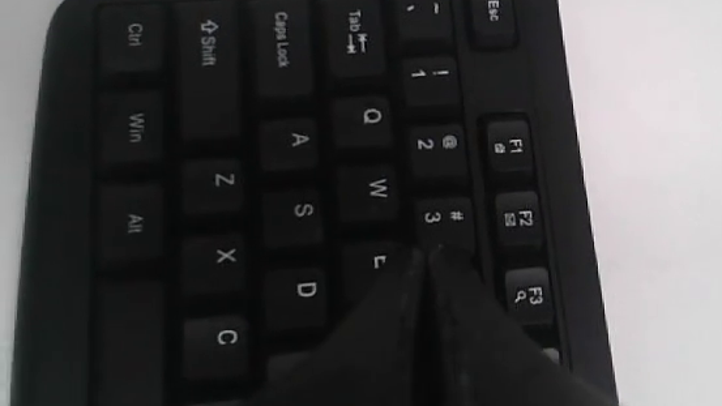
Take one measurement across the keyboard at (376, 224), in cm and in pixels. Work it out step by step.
Actual size ≈ 14.2 cm
Opposite edges: (25, 241), (587, 214)
Size in pixels = sqrt((587 - 25)^2 + (241 - 214)^2) = 563 px
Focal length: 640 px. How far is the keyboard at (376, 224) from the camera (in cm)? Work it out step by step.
Depth = focal length * actual size / size in pixels = 640 * 14.2 / 563 = 16.1 cm
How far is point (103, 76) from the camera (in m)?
0.167
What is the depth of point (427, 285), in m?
0.100
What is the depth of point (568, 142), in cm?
17.2
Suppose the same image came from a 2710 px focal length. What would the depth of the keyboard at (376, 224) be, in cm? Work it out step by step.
Depth = focal length * actual size / size in pixels = 2710 * 14.2 / 563 = 68.4 cm
